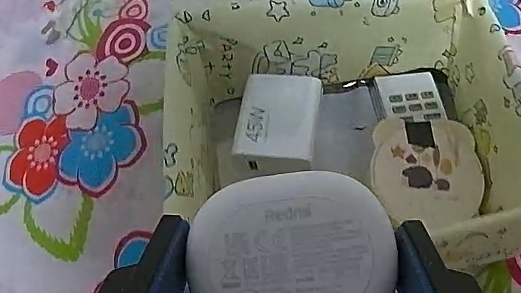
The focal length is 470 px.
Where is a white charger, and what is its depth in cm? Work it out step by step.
Position in the image: (276, 118)
Opposite edges: (237, 119), (316, 129)
Size in pixels = √((316 − 237)² + (129 − 119)²) = 80 px
Actual size ≈ 4.4 cm
Depth = focal length × actual size / size in pixels = 470 × 4.4 / 80 = 25.9 cm
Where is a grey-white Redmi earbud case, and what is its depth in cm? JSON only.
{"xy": [289, 259], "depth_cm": 10.3}
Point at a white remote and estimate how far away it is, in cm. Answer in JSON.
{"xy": [407, 99], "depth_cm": 31.0}
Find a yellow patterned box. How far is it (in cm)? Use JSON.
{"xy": [201, 30], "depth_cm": 27.3}
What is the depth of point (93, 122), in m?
0.338
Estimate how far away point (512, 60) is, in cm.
24.2
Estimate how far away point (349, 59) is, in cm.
30.8
